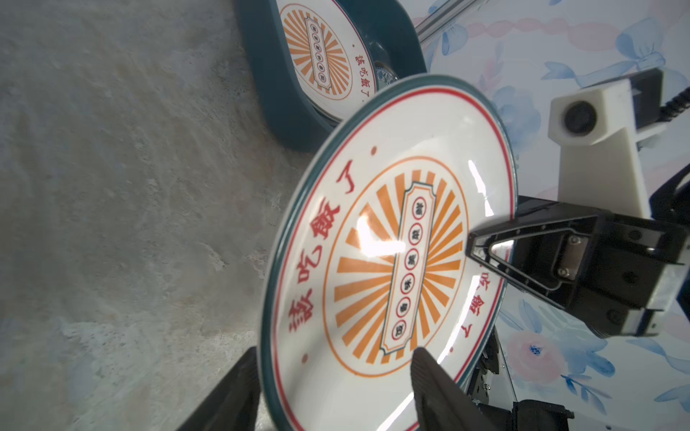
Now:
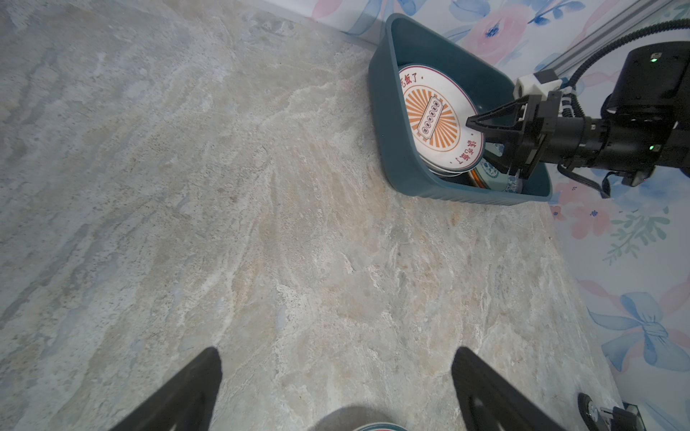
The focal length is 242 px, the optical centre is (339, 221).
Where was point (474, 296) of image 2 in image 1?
hidden
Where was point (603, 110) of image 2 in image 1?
moved
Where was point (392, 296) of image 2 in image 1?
hidden
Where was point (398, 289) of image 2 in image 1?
hidden
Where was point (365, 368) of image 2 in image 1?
hidden
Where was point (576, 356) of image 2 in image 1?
hidden
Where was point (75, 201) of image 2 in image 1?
out of view
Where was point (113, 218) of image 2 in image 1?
out of view
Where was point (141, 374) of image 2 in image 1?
out of view
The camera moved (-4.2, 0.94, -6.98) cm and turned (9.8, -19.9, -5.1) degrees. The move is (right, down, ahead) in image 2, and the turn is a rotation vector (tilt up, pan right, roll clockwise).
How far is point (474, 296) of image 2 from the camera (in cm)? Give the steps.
Match in image 1: hidden, so can't triangulate
Estimated depth ≈ 36.6 cm
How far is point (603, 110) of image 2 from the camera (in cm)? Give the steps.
Match in image 1: it moved, so can't triangulate
Estimated depth ≈ 30.8 cm
